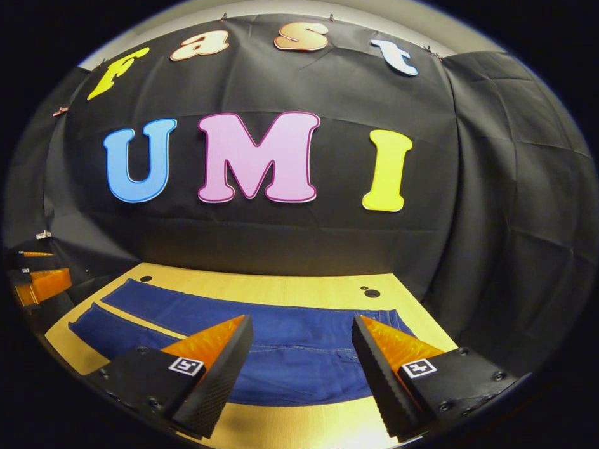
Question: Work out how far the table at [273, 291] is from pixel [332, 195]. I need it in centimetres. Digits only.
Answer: 37.4

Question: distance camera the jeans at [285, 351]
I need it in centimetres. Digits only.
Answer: 34.5

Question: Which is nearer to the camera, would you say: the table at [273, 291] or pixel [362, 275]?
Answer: table at [273, 291]

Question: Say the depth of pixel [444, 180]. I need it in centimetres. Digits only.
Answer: 59.1

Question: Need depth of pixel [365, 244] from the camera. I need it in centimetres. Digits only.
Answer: 65.6

